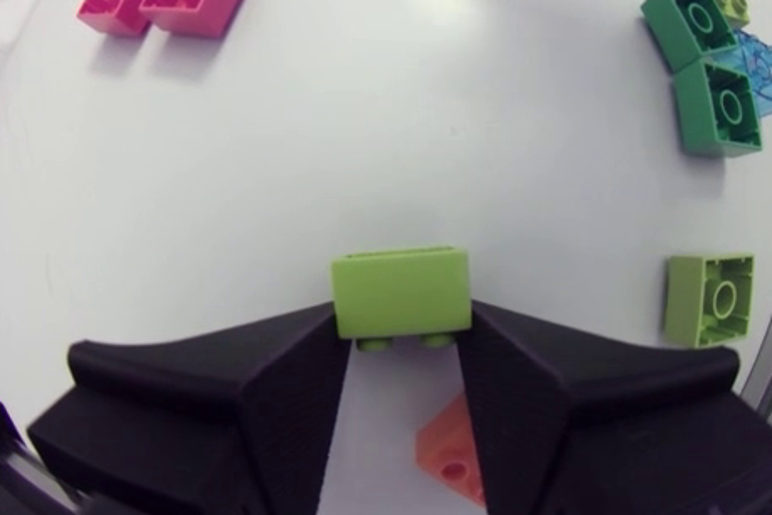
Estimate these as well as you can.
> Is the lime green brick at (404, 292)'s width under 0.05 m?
yes
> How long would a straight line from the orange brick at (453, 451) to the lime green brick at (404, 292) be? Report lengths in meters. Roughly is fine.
approximately 0.05 m
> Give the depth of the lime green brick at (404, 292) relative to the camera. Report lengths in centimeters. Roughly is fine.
approximately 8 cm
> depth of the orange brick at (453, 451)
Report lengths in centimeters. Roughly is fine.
approximately 9 cm
